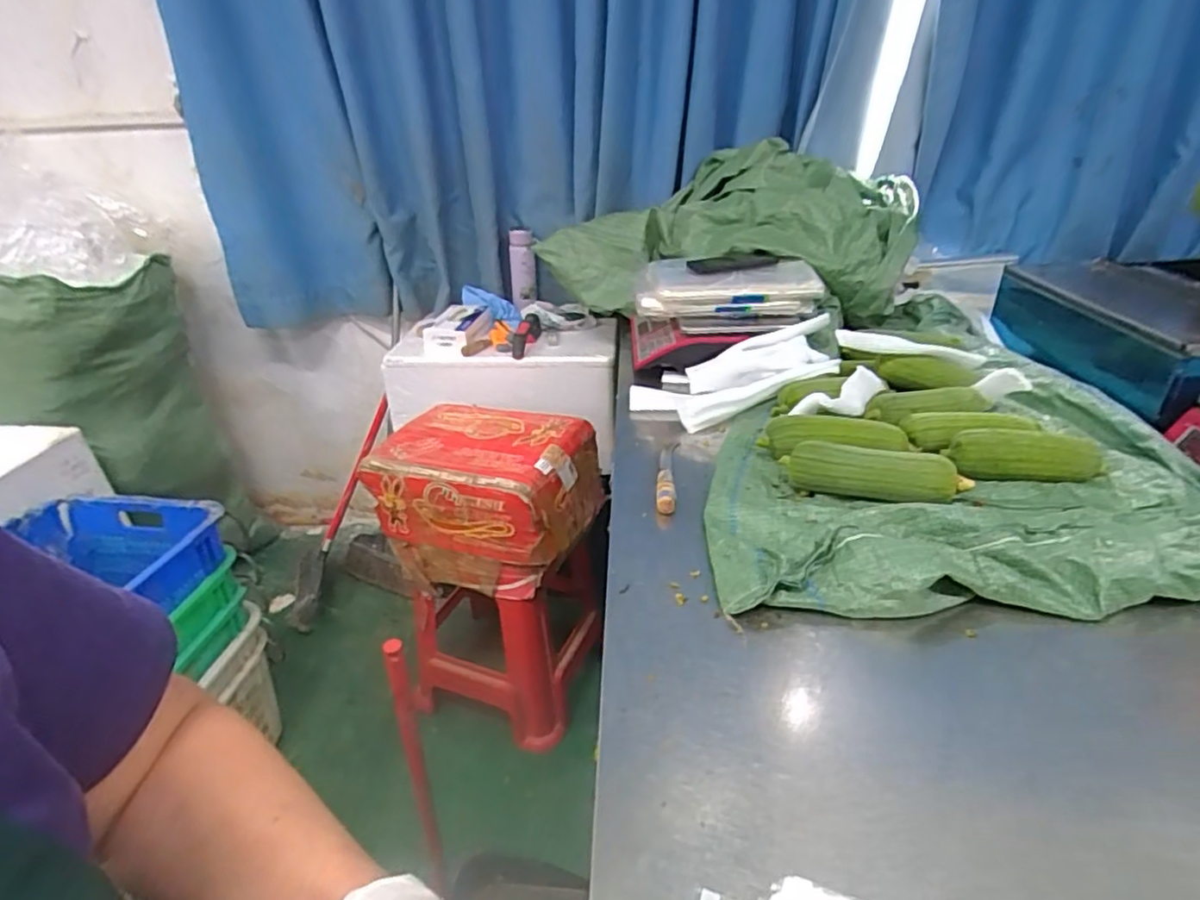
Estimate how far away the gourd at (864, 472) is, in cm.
82.4
